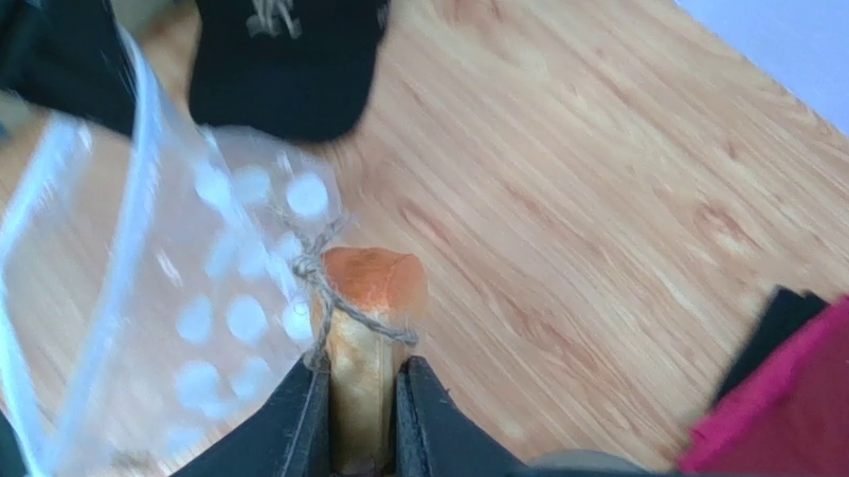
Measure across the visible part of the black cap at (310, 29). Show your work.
Actual span ≈ 16.7 cm
Endpoints: (202, 29), (384, 29)
Span in pixels = 384 − 202 = 182 px
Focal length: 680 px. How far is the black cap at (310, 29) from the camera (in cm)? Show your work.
Depth = focal length × actual span ÷ span in pixels = 680 × 16.7 ÷ 182 = 62.4 cm
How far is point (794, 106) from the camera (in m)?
0.623
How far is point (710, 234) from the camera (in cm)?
58.2
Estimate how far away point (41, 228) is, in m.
0.595
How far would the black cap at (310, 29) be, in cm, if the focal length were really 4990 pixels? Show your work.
Depth = focal length × actual span ÷ span in pixels = 4990 × 16.7 ÷ 182 = 457.9 cm
